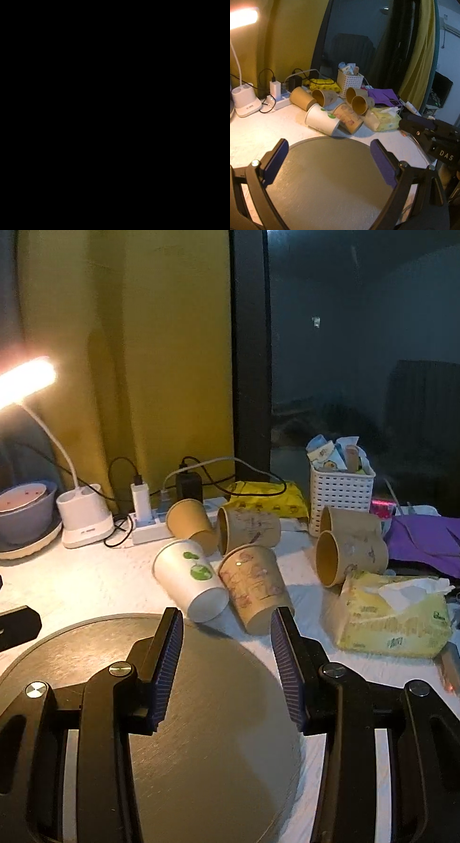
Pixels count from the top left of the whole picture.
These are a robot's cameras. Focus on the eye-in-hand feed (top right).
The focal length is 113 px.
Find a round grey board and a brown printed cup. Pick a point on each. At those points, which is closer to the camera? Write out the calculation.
Round grey board: at (329, 175), depth ~ 21.1 cm
Brown printed cup: at (348, 120), depth ~ 31.0 cm
Compare the depths: 21.1 < 31.0
Closer: round grey board
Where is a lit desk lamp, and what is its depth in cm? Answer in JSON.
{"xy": [244, 101], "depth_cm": 31.3}
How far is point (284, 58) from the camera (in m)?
0.358
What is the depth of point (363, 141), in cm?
31.5
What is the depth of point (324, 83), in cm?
43.0
